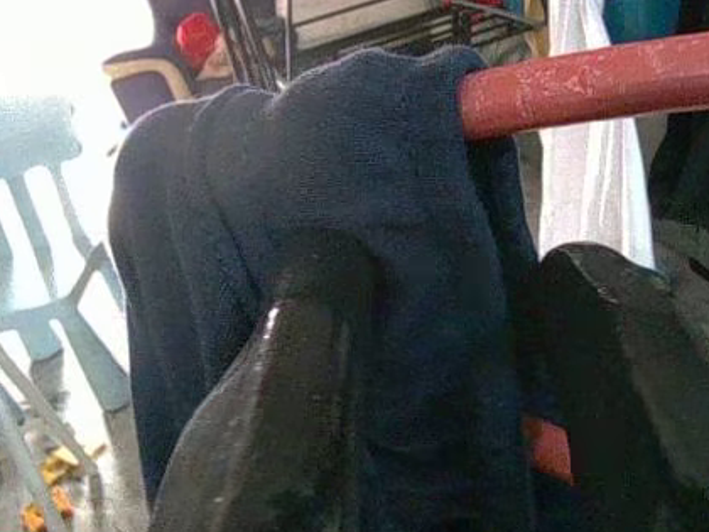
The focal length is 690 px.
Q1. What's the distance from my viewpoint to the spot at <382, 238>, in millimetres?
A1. 98 millimetres

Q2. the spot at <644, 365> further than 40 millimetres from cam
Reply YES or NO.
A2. YES

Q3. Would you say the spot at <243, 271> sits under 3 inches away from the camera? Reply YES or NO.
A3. NO

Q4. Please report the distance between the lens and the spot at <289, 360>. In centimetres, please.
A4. 7.0 centimetres

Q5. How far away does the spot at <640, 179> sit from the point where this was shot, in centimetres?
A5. 67.9 centimetres

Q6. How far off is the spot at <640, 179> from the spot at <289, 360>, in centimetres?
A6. 68.6 centimetres

